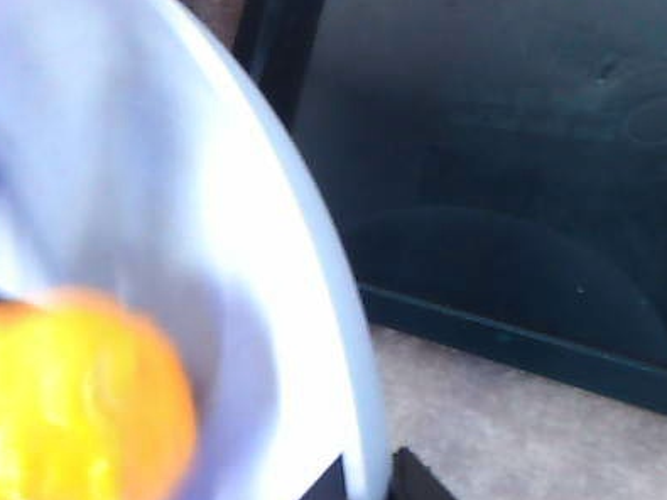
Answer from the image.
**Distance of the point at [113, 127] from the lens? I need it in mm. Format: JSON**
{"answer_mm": 162}

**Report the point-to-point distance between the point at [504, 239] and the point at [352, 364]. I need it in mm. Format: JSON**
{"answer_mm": 129}

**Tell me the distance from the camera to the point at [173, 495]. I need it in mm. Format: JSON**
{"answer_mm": 149}

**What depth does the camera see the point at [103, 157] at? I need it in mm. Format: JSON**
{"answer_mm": 167}

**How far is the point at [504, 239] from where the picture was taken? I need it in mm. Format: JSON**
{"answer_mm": 214}

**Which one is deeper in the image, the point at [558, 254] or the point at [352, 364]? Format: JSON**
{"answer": "point at [558, 254]"}

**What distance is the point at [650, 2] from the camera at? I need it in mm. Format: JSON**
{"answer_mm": 201}

